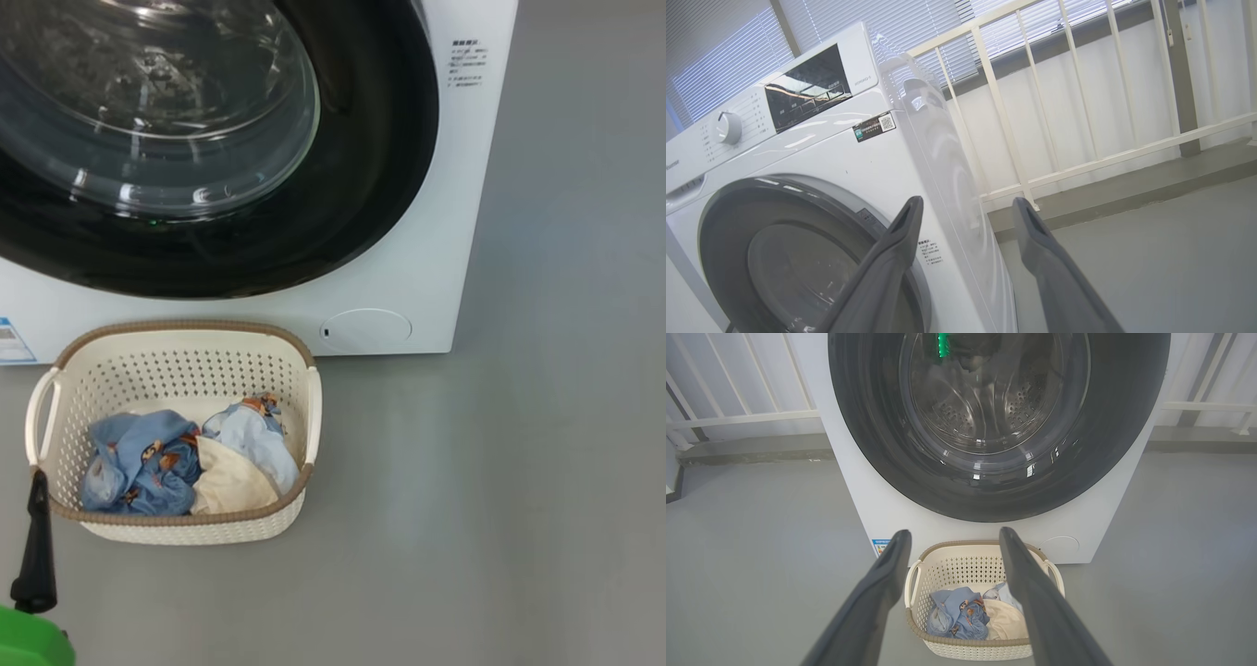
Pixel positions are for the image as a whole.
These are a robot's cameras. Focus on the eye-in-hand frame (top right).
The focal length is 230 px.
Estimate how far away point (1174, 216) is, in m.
0.870
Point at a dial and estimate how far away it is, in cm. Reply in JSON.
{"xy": [726, 127], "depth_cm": 37.4}
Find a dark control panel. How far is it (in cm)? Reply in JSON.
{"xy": [805, 99], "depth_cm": 34.8}
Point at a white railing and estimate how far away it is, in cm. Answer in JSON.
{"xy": [1128, 155], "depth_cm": 103.8}
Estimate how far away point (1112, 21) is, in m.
0.910
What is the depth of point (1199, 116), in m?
0.995
